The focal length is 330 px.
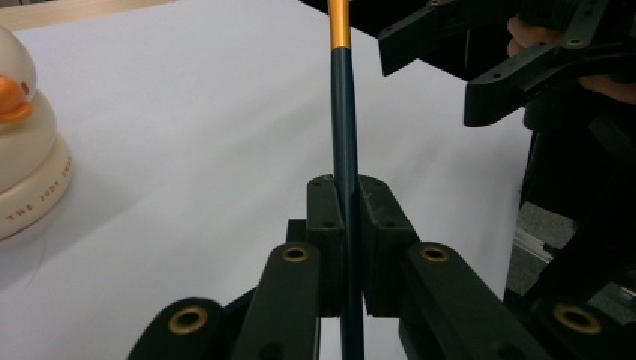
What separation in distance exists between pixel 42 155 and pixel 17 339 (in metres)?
0.10

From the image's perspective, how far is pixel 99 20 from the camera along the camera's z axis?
37.1 centimetres

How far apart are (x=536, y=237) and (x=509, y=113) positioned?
1215 mm

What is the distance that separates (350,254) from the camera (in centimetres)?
8.7

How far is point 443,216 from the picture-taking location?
0.29m

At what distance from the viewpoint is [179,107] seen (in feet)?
0.99

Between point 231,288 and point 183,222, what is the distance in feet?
0.19

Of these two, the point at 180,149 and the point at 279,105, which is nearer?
the point at 180,149

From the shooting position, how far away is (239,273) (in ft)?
0.68

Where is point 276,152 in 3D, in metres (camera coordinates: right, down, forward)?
(-0.037, -0.025, 0.293)

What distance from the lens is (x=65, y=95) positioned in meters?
0.28

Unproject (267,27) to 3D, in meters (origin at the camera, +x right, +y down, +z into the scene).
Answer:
(-0.071, -0.218, 0.463)

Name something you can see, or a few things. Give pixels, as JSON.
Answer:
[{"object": "handle", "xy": [344, 113]}]

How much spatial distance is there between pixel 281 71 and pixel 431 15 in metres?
0.23

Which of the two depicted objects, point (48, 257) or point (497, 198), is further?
point (497, 198)

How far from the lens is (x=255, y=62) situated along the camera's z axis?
1.279ft

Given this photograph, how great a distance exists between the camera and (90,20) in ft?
1.20
